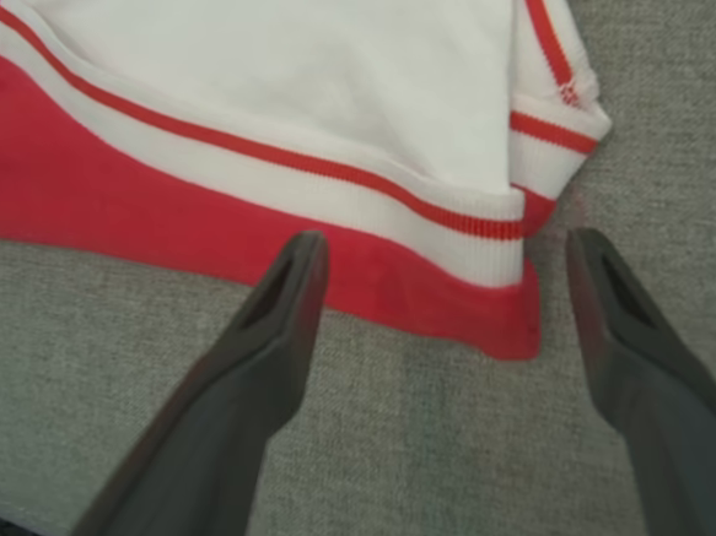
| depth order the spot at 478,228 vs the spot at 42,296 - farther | The spot at 42,296. |
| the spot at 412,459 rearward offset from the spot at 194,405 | 6.2 centimeters. |
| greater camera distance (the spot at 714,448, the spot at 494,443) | The spot at 494,443. |
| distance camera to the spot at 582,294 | 9.0 centimeters. |
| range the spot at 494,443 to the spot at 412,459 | 1.9 centimeters. |
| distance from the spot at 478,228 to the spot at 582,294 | 2.4 centimeters. |
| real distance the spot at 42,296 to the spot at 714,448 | 17.4 centimeters. |
